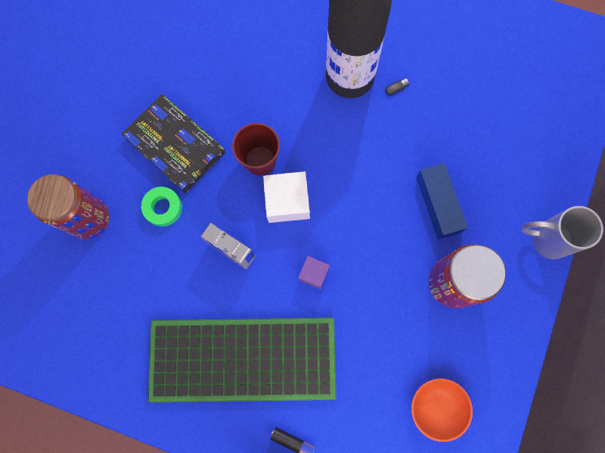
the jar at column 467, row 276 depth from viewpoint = 821 millimeters
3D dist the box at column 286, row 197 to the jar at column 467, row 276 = 313 millimeters
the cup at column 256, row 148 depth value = 1016 millimeters
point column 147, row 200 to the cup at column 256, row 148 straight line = 207 millimeters
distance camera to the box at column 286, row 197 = 947 millimeters
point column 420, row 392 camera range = 915 millimeters
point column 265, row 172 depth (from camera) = 990 millimeters
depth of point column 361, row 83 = 981 millimeters
